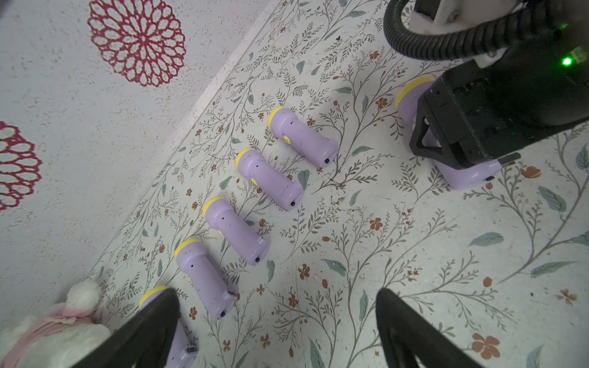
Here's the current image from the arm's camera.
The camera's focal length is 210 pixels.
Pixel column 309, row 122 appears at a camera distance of 34.7 cm.
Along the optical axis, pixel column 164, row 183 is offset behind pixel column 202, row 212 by 10.4 cm.
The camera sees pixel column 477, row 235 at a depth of 19.7 cm.
